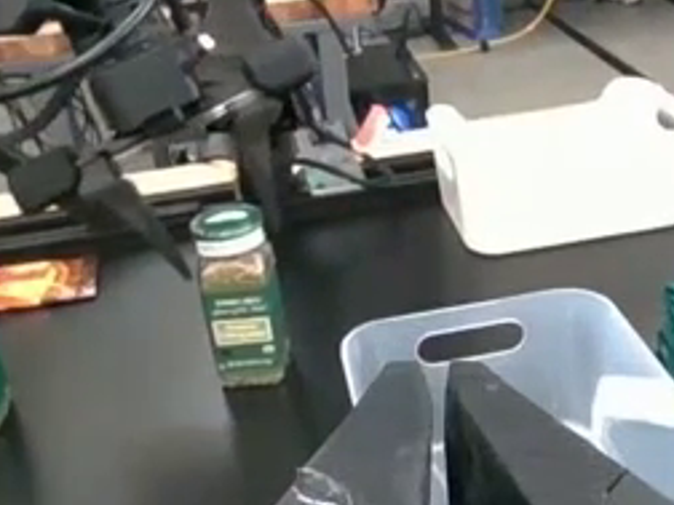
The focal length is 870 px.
Pixel (252, 348) is how far from the camera? Measure in centimetres. Roughly is fine.
57
For the log: distance between pixel (226, 164) and pixel (418, 185)? Measure in centimetres. Roughly is fine.
21
I'd like the distance from the camera to pixel (669, 209). Measure in centimetres. Roughly is fine.
69
Pixel (250, 263) — depth? Measure in centimetres. Roughly is fine.
54
